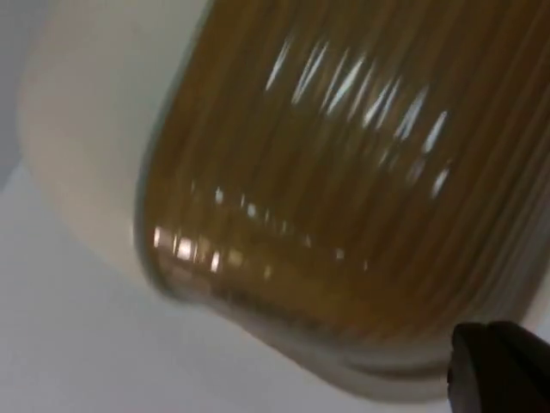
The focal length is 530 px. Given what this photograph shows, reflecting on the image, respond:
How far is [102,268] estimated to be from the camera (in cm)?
47.0

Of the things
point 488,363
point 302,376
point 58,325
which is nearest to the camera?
point 488,363

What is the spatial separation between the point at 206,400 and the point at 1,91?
0.303m

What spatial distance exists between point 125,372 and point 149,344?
0.034 meters

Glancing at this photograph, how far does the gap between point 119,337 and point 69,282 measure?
7.3 centimetres

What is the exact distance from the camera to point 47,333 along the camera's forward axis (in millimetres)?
486

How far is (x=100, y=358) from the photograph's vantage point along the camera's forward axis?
462mm

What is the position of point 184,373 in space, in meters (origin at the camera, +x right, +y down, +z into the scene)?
(-0.076, 0.128, 0.430)

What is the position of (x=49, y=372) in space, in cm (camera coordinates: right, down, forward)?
(-20.7, 14.1, 48.1)

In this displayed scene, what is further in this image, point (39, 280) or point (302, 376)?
point (39, 280)

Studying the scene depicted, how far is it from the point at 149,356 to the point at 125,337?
29 mm

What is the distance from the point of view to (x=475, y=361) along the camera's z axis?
0.326ft

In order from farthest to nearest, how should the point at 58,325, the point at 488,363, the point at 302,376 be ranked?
the point at 58,325, the point at 302,376, the point at 488,363

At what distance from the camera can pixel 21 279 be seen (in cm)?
50.4

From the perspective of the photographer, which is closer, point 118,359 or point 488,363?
point 488,363

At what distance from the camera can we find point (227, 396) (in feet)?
1.357

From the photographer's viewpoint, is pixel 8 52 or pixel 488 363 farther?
pixel 8 52

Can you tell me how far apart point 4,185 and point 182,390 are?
0.865ft

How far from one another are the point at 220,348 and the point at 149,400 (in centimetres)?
7.9

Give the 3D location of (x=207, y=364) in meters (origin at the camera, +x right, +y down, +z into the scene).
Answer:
(-0.057, 0.119, 0.423)

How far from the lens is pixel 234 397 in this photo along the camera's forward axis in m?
0.411

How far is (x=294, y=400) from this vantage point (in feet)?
1.290

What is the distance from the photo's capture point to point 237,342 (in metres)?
0.415
